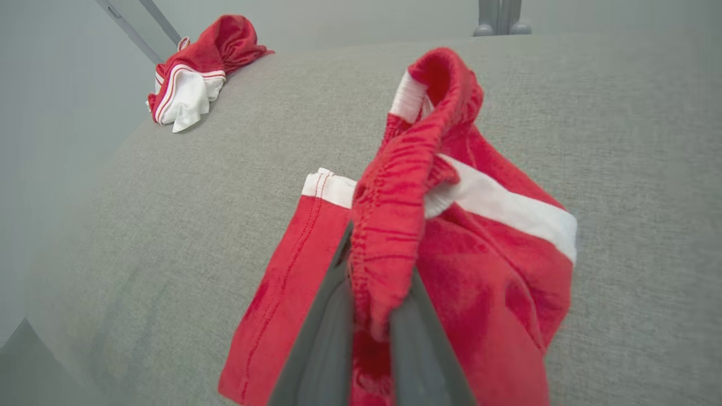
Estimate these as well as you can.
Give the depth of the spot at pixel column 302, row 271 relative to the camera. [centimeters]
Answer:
Approx. 18.9 centimeters
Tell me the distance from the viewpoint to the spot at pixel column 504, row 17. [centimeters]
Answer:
Approx. 52.3 centimeters
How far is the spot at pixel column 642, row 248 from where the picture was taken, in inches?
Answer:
Approx. 5.8 inches
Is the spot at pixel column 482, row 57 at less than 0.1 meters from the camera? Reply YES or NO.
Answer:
NO
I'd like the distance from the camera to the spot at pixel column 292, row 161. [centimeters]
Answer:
Approx. 26.7 centimeters
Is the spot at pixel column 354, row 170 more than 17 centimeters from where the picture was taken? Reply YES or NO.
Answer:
YES
